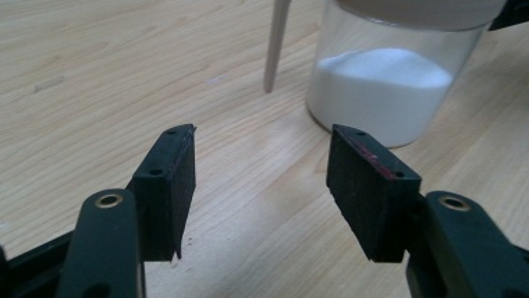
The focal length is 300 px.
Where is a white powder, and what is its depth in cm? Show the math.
Location: (377, 88)
Edge pixels: (313, 71), (434, 110)
Size in the image = √((434 − 313)² + (110 − 71)²) = 127 px
Physical size ≈ 6.9 cm
Distance from the camera = focal length × physical size ÷ size in the image = 300 × 6.9 ÷ 127 = 16.3 cm
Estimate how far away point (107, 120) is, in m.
0.20
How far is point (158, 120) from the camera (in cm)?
19.8
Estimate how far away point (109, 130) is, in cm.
19.2
